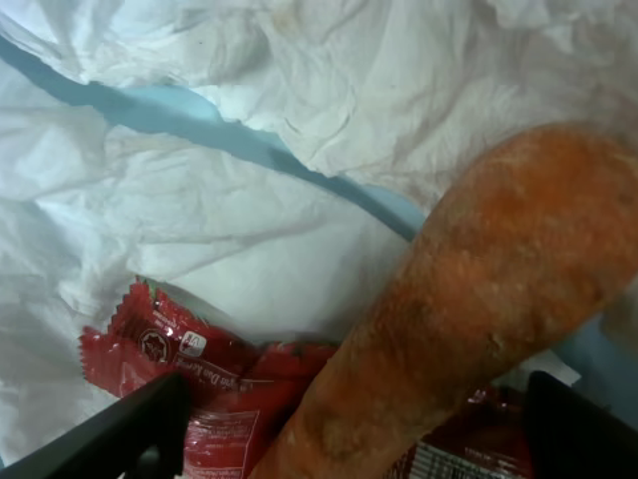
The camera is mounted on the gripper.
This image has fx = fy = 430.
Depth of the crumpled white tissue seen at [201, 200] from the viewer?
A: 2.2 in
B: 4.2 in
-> B
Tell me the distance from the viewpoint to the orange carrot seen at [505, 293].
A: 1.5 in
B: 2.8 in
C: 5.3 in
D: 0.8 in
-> B
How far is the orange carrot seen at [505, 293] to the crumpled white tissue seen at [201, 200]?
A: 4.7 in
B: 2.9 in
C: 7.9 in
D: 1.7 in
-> B
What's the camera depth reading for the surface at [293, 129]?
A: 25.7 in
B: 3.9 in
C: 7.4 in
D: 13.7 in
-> B
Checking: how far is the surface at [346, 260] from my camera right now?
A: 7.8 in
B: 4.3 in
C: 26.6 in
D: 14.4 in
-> B
